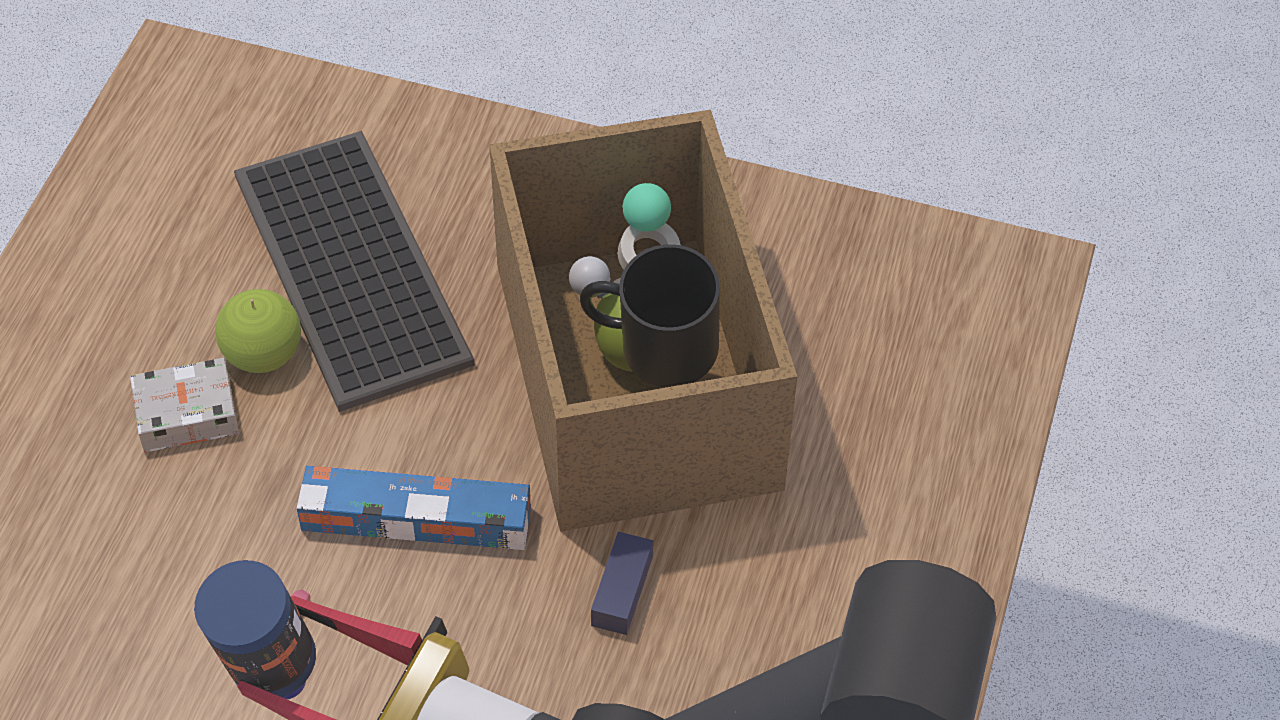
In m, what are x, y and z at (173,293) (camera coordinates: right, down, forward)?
(-0.433, -0.062, 2.106)

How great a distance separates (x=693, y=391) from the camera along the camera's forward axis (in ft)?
6.025

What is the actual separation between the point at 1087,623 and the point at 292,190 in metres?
1.081

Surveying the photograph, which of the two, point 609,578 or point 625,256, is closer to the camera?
point 609,578

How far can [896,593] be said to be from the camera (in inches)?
53.95

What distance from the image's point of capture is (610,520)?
1.959 metres

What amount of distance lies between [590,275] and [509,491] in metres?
0.202

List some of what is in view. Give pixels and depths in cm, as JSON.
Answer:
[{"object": "bottle", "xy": [256, 627], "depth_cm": 154.2}, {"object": "ball", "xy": [588, 273], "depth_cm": 197.8}]

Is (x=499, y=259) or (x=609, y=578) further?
(x=499, y=259)

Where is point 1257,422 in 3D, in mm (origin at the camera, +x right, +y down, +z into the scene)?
(763, 77, 2807)

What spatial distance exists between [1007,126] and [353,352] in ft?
4.364

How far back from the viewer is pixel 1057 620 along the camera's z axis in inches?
103.88

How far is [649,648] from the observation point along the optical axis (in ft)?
6.198

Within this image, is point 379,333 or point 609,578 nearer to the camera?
point 609,578

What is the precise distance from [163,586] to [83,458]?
0.511ft

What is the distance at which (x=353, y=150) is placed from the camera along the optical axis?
2190 millimetres

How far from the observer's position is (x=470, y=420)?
202.4 centimetres

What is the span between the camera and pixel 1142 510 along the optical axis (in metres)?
2.729
